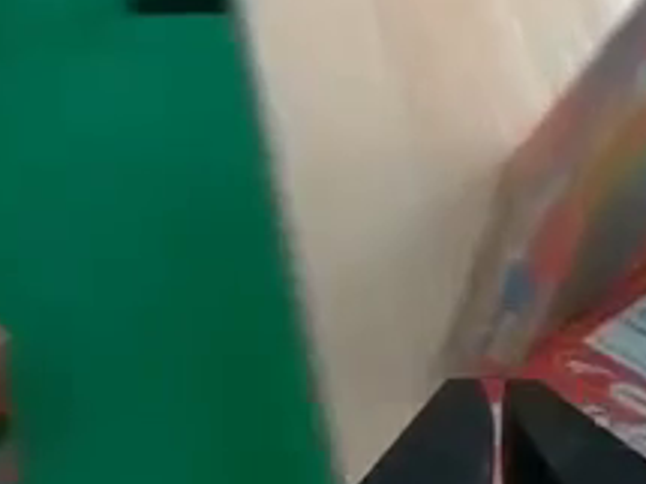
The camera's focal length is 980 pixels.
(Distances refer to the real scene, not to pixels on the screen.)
Can you measure the spot at pixel column 319, row 70 to the spot at pixel column 407, row 13? Use a full sentence.
From the spot at pixel column 319, row 70 to the spot at pixel column 407, row 13 it is 1.1 inches.
How far off is the spot at pixel column 106, row 353 from whoever took this picture? Use a full sentence.
Measured from the camera, the spot at pixel column 106, row 353 is 12.8 inches away.
what is distance of the spot at pixel column 319, row 70 to the camera
Use a full sentence.
The range from the camera to the spot at pixel column 319, row 70 is 8.5 inches.
How much distance separates the camera from the spot at pixel column 31, row 235? Use a full sentence.
The camera's distance to the spot at pixel column 31, row 235 comes out to 13.2 inches.
Say how far the spot at pixel column 587, row 175 is from the spot at pixel column 31, row 235. Use a full sentence.
In the real scene, the spot at pixel column 587, row 175 and the spot at pixel column 31, row 235 are separated by 9.0 inches, point to point.
depth of the spot at pixel column 353, row 142 relative to the spot at pixel column 587, row 175, how much more
Use a full sentence.
Subtracting the depth of the spot at pixel column 587, row 175 from that of the spot at pixel column 353, row 142 gives 2.1 inches.
I need to know which is nearer the camera, the spot at pixel column 407, row 13 or the spot at pixel column 109, row 19. Use a full sentence.
Of the spot at pixel column 109, row 19 and the spot at pixel column 407, row 13, the one nearer the lens is the spot at pixel column 407, row 13.
